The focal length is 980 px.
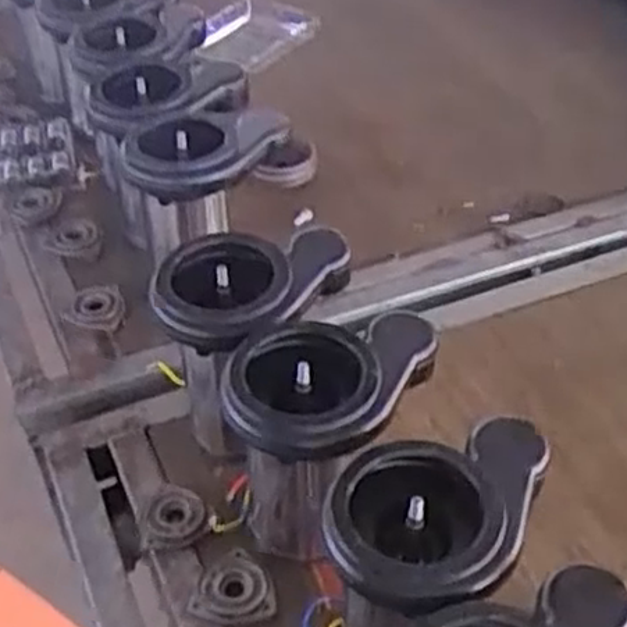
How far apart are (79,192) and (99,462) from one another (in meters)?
0.439

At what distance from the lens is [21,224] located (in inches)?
46.46

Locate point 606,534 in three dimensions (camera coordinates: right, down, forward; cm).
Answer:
(25.4, 19.1, 84.0)

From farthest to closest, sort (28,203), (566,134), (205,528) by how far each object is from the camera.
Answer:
(566,134)
(28,203)
(205,528)

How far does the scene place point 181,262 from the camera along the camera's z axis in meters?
0.835

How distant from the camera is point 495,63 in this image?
1.542 metres

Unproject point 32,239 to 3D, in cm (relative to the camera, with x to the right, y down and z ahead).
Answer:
(-33.9, -8.9, 117.9)

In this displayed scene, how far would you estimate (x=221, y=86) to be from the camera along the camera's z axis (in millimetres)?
1052

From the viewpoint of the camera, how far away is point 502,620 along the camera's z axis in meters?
0.557

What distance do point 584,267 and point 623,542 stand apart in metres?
0.367

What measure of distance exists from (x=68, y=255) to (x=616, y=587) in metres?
0.772

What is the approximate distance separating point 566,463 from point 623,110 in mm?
679

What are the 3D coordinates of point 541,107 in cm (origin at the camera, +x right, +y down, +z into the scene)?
(32.8, -29.5, 144.3)

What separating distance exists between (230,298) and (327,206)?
0.447m

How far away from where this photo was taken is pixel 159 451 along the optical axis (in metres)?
0.935

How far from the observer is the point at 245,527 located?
81.8 cm

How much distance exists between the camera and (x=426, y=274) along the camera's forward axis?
1110mm

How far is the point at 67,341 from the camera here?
3.357 feet

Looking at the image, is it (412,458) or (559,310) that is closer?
(412,458)

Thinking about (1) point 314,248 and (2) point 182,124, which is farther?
(2) point 182,124

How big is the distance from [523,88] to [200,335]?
871 mm

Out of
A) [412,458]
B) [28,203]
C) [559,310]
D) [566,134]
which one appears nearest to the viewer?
[412,458]

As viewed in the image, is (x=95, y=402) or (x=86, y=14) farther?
(x=86, y=14)
